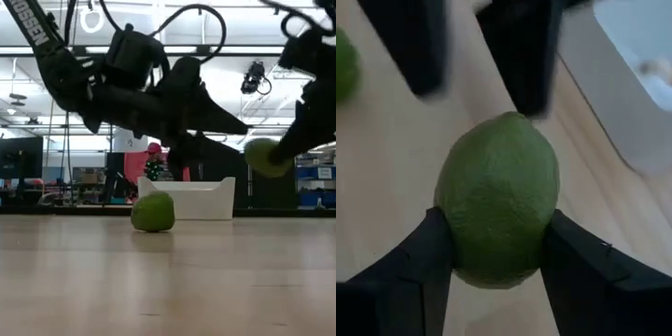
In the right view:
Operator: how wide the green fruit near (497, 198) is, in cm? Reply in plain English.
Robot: The real-world width of the green fruit near (497, 198) is close to 3.8 cm.
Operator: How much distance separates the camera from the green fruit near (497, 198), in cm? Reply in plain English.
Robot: The camera is separated from the green fruit near (497, 198) by 8.7 cm.
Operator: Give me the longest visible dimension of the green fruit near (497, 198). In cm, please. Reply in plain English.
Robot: The maximum extent of the green fruit near (497, 198) is roughly 5.7 cm.
